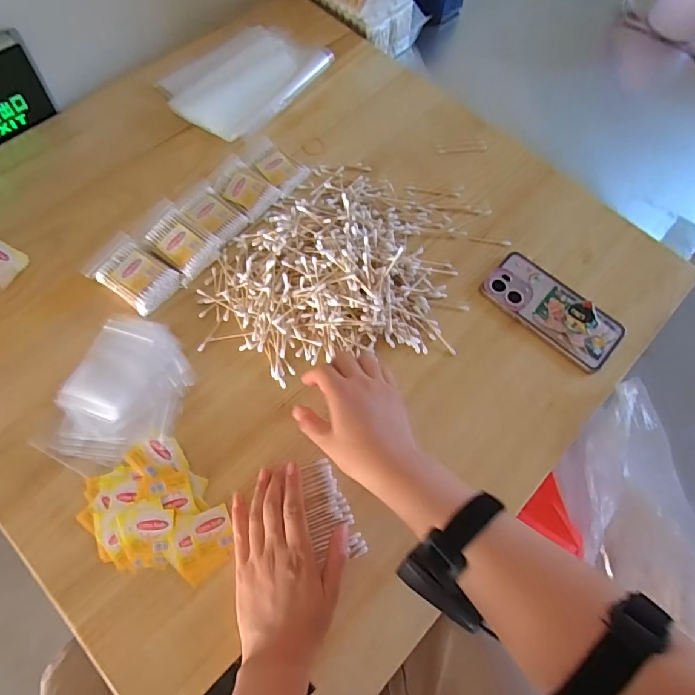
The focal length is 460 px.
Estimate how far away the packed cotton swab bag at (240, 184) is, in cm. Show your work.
Edges: (218, 167), (268, 208)
Physical span across the view ≈ 8.4 cm
Span in the image = √((268 - 218)² + (208 - 167)²) = 65 px
Depth = focal length · physical span / span in the image = 460 · 8.4 / 65 = 59.4 cm
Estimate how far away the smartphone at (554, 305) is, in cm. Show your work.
Edges: (493, 269), (610, 355)
Physical span across the view ≈ 17.2 cm
Span in the image = √((610 - 493)² + (355 - 269)²) = 145 px
Depth = focal length · physical span / span in the image = 460 · 17.2 / 145 = 54.6 cm
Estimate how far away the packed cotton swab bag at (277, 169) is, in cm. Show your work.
Edges: (248, 142), (299, 185)
Physical span across the view ≈ 8.8 cm
Span in the image = √((299 - 248)² + (185 - 142)²) = 67 px
Depth = focal length · physical span / span in the image = 460 · 8.8 / 67 = 60.4 cm
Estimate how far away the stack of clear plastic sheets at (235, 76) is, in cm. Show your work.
Edges: (196, 126), (327, 49)
Physical span across the view ≈ 22.2 cm
Span in the image = √((327 - 196)² + (126 - 49)²) = 152 px
Depth = focal length · physical span / span in the image = 460 · 22.2 / 152 = 67.2 cm
